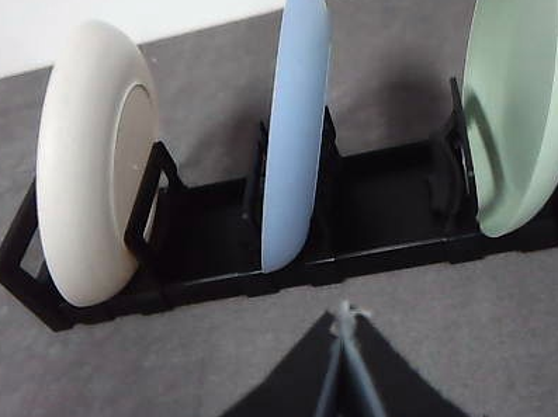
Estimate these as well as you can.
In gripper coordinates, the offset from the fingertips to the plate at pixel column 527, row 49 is 0.12 m to the right, 0.02 m up and 0.31 m forward.
